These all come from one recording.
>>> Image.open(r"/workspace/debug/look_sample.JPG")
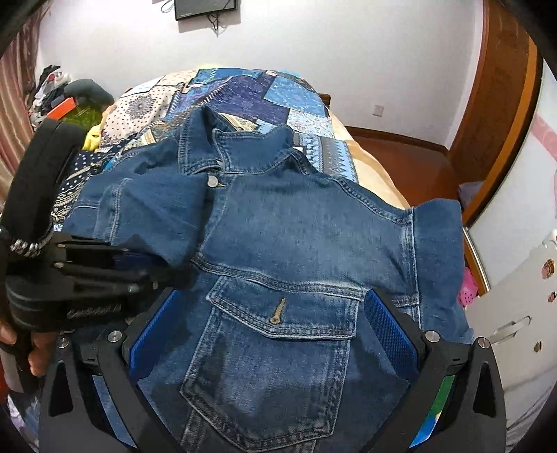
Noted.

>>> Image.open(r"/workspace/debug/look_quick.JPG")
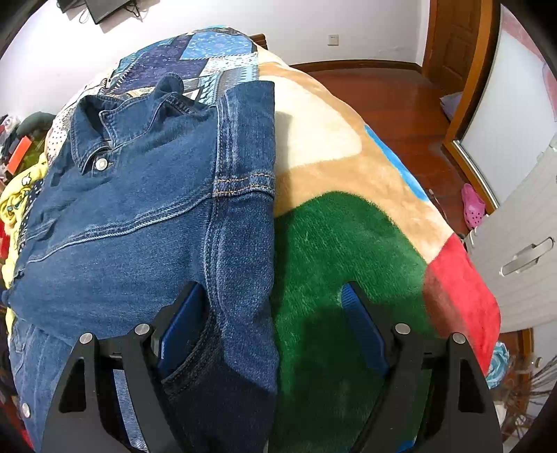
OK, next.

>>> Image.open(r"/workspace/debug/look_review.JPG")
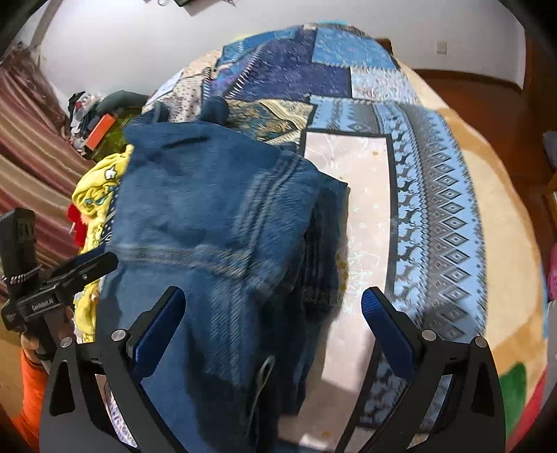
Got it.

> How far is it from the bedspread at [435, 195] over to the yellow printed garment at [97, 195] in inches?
27.2 in
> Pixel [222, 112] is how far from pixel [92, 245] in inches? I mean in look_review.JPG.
20.8 in
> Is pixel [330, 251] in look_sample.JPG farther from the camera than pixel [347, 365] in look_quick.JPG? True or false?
True
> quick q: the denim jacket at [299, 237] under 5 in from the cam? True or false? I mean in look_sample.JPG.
False
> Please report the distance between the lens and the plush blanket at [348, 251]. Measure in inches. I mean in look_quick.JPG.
4.5 in
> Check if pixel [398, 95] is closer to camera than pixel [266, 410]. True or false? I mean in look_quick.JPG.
False
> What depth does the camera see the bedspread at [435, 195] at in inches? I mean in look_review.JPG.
5.6 in
